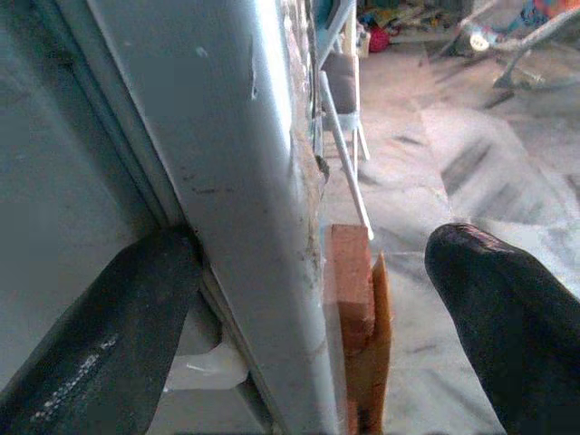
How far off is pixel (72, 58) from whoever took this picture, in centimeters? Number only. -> 6.5
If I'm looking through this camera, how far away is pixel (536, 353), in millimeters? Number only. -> 62
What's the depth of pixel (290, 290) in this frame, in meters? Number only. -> 0.103
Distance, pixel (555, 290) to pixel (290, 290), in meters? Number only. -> 0.061
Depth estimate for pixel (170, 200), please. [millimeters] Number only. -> 85
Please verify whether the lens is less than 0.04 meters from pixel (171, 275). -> No.
